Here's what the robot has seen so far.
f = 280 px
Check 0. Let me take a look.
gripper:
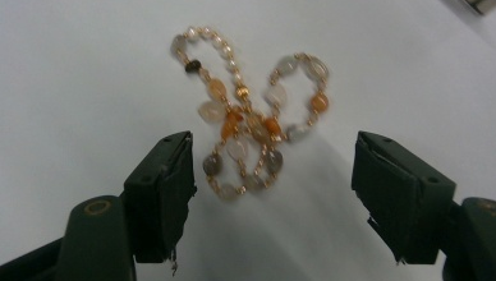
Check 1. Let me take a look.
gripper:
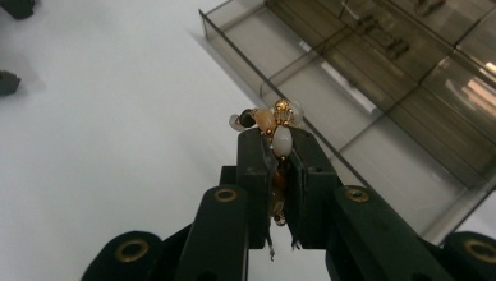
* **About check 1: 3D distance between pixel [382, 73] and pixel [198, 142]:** 15 centimetres
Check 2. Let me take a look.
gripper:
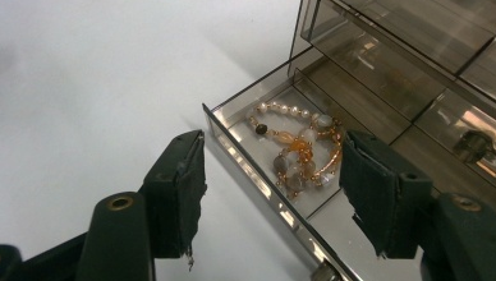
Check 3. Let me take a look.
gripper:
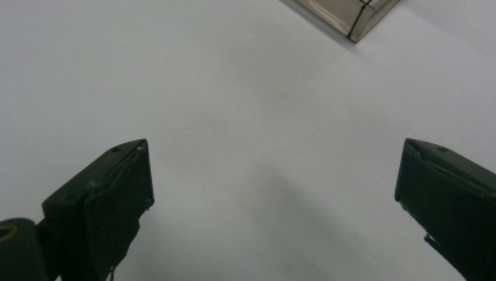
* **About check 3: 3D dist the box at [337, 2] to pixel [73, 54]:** 17 centimetres
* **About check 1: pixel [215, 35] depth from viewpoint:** 22 centimetres
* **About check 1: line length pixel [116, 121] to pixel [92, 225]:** 8 centimetres
